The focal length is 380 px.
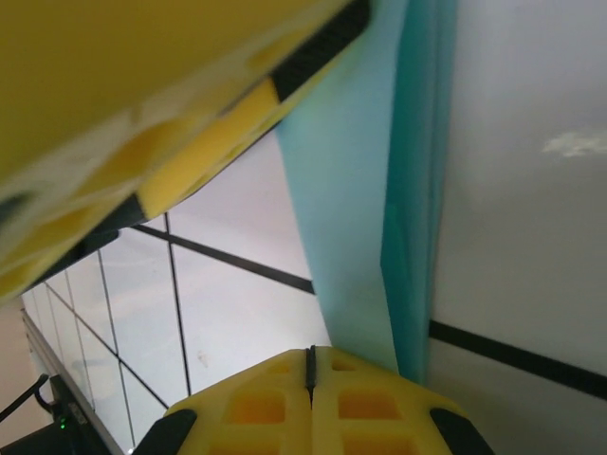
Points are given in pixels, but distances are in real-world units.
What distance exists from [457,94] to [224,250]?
0.291 ft

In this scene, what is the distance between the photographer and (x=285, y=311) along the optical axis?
0.112 m

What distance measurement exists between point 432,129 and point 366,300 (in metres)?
0.038

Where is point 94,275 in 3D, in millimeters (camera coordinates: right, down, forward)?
(-141, 30, 251)

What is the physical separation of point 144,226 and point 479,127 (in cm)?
15.1

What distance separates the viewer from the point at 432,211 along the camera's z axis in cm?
7.1

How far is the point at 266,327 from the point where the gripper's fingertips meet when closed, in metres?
0.031

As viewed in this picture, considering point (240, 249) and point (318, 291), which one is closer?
point (318, 291)

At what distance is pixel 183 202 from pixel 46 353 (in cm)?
48.3

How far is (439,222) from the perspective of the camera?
0.236ft

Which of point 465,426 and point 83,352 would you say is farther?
point 83,352

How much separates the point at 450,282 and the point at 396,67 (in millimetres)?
41

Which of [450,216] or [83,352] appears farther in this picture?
[83,352]

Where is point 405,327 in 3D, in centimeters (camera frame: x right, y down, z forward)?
(2.1, 2.0, 7.8)

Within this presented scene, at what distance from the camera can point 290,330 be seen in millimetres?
112

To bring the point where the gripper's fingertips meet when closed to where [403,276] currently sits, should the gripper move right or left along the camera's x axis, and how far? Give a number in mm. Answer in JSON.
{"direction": "right", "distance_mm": 18}

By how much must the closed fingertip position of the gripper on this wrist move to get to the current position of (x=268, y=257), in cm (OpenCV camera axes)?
(-1.2, -2.7, 1.9)

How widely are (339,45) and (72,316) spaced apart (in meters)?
0.352

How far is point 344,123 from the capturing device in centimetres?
7.6

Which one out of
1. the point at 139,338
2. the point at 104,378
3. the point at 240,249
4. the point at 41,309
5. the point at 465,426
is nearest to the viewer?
the point at 465,426

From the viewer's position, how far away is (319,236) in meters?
0.089

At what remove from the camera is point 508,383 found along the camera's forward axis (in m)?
0.069

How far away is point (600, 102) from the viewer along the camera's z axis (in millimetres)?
52

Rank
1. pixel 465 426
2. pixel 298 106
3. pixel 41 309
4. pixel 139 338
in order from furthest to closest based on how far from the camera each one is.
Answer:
pixel 41 309 > pixel 139 338 > pixel 298 106 > pixel 465 426

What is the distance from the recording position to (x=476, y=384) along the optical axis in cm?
7.3

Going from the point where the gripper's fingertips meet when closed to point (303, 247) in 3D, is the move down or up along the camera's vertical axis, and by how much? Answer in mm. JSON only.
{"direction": "up", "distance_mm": 30}

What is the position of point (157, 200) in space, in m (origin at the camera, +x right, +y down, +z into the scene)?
(-0.031, -0.007, 0.081)
